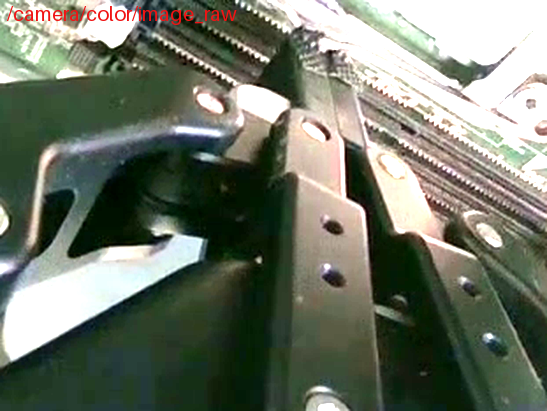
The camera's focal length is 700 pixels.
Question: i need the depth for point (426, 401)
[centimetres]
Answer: 8.3

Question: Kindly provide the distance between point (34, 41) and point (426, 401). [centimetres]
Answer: 13.3

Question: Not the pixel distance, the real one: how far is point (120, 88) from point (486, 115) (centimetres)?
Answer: 10.4

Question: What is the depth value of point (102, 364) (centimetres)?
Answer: 6.8

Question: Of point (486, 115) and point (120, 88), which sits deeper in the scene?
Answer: point (486, 115)

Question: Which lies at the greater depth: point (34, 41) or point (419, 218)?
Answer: point (34, 41)

